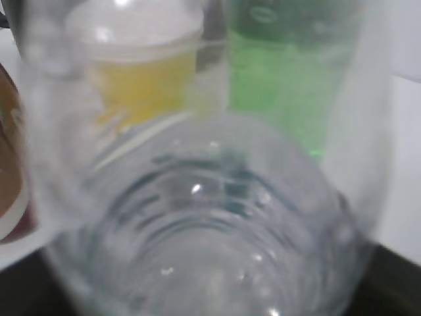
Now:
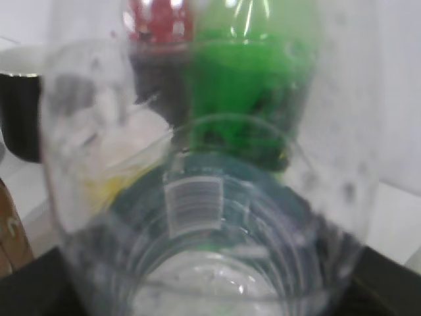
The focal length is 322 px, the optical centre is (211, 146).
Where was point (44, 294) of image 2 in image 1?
on the gripper
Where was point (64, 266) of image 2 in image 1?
on the gripper
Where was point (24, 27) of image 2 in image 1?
out of view
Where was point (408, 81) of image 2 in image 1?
out of view
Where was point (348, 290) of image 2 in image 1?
on the gripper
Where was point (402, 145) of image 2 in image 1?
out of view
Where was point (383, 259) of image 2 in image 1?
on the gripper
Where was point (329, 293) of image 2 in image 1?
on the gripper
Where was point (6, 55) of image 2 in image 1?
out of view
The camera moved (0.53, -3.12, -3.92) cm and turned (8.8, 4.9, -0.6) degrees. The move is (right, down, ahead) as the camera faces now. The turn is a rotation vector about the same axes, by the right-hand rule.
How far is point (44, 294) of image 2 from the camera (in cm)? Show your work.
Same point in image 1: it moves with the camera, so can't triangulate
Depth ≈ 6.2 cm
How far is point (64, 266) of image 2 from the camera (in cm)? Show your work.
Same point in image 1: it moves with the camera, so can't triangulate
Depth ≈ 7.3 cm
